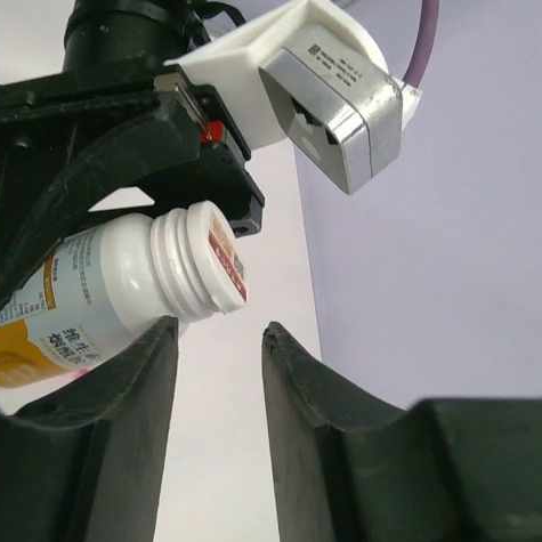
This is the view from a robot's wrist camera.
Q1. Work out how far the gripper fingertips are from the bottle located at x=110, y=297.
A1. Estimated at 3.6 centimetres.

